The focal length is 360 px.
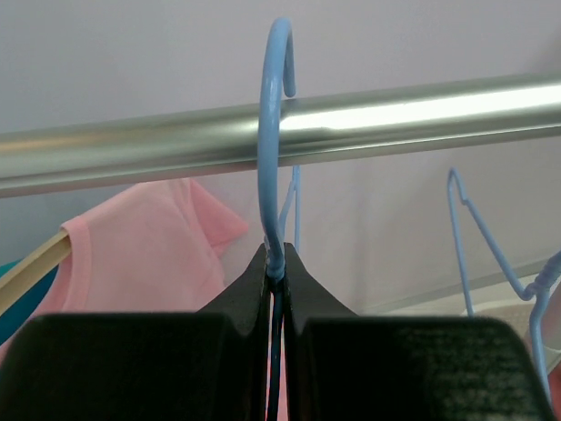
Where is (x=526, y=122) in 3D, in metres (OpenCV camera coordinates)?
(0.072, -0.026, 0.102)

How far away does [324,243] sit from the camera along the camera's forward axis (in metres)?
0.523

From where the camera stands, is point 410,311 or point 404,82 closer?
point 404,82

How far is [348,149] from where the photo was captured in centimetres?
10.5

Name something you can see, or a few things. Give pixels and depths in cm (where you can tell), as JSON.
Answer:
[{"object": "metal rail", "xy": [395, 116], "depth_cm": 10.2}, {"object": "blue wire hanger", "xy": [275, 125]}]

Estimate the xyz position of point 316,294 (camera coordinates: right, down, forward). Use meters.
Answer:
(0.010, 0.022, 0.093)

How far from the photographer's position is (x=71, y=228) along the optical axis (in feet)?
0.765

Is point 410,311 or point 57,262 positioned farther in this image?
point 410,311

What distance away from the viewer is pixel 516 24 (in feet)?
1.227

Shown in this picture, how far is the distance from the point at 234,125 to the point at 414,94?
0.176 feet

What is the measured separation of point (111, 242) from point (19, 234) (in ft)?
0.760

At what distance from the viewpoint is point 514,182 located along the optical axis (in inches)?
20.95

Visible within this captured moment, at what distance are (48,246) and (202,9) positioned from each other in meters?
0.229

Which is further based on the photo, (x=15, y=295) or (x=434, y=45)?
(x=434, y=45)

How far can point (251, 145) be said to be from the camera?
0.339ft

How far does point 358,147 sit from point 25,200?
405mm

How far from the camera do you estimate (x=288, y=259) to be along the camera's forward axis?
0.125 metres

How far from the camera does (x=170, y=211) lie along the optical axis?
0.313 m
